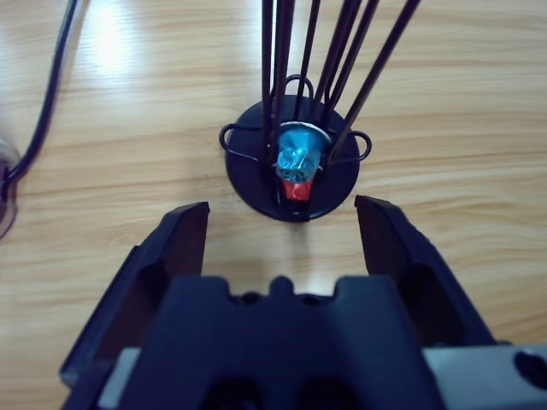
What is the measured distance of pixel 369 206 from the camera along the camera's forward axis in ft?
0.360

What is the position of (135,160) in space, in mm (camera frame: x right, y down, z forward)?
(-116, -46, 204)

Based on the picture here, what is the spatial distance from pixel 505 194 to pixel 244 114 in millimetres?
236

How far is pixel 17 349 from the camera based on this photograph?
16.7 cm

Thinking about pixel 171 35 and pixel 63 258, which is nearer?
pixel 63 258

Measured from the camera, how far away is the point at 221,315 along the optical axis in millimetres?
52

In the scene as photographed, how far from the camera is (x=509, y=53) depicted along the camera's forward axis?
0.842 feet

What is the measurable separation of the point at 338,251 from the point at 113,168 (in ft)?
0.621

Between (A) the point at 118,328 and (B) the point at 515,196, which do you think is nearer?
(A) the point at 118,328

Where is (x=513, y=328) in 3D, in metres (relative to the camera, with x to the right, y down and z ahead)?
(0.184, 0.088, 0.195)

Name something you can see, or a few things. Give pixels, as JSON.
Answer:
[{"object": "black wire capsule holder", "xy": [295, 166]}, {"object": "black cable", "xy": [43, 112]}]

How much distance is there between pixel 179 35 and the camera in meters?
0.233

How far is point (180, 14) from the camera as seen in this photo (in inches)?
9.38

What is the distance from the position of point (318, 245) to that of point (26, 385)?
226mm

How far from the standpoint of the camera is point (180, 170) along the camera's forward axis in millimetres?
204

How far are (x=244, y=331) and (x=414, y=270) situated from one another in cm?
5.5

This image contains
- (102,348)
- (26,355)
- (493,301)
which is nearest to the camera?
(102,348)

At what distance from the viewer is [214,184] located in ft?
0.669
